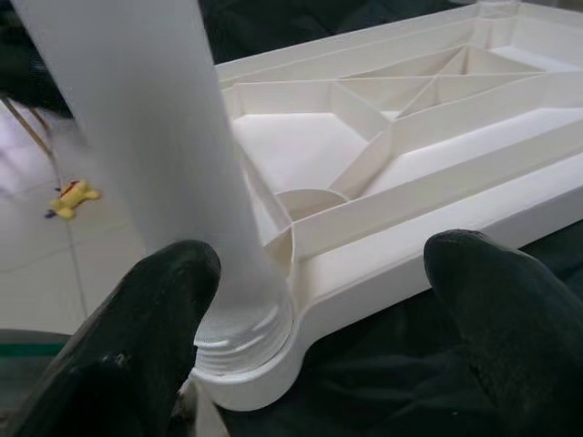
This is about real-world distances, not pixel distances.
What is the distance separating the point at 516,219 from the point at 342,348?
10.7 cm

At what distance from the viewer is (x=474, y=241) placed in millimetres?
86

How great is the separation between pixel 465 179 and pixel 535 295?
0.14m

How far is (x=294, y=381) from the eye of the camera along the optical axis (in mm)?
170

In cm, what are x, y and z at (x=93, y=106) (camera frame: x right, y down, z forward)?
(-4.3, -2.3, 7.9)

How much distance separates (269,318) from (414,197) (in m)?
0.09

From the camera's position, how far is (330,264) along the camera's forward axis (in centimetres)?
17.3

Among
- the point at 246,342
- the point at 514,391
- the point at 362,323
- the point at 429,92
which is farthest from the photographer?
the point at 429,92

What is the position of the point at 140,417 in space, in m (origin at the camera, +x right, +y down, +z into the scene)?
(-0.025, 0.034, 0.061)

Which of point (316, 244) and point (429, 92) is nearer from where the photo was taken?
point (316, 244)

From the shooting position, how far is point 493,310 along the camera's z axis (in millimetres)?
71

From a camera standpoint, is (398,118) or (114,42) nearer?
(114,42)

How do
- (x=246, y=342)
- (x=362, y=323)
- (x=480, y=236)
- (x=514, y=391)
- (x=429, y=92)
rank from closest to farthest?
(x=514, y=391)
(x=480, y=236)
(x=246, y=342)
(x=362, y=323)
(x=429, y=92)

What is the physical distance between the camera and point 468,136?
25.4cm

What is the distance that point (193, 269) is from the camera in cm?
8.5

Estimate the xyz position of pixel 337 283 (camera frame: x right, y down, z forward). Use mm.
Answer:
(20, 31, 165)

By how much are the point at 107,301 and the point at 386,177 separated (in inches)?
7.32

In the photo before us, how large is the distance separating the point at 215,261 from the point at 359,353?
11.0 cm

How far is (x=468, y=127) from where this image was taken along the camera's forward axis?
255 millimetres

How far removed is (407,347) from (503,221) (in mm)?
77

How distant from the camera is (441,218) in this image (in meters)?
0.19

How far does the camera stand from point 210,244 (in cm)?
10.7
